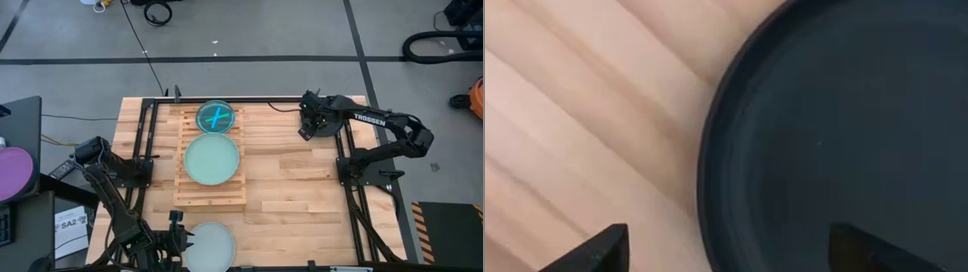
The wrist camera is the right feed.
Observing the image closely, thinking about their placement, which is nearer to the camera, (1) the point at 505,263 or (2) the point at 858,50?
(1) the point at 505,263

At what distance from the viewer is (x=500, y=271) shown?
178 mm

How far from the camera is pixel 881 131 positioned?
0.690ft

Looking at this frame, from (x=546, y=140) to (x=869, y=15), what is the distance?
6.24 inches

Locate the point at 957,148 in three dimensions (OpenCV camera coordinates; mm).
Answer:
(115, 7, 220)

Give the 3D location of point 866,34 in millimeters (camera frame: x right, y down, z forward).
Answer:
(65, -47, 207)

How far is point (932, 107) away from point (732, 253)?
12.0 centimetres

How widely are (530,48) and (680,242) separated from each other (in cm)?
11.0

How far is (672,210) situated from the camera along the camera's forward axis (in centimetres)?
19.6

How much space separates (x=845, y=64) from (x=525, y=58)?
144 millimetres

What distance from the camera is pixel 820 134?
202 mm

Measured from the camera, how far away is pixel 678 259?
197 mm

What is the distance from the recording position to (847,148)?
20.6 centimetres

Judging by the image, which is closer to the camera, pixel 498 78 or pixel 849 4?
pixel 498 78

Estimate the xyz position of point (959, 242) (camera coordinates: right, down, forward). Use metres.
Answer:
(0.117, 0.054, 0.219)

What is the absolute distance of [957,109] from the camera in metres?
0.219

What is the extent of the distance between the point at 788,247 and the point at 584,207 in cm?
9.6

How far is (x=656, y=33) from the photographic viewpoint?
19.3 centimetres

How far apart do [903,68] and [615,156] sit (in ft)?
0.468

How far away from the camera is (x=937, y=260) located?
21.5 centimetres
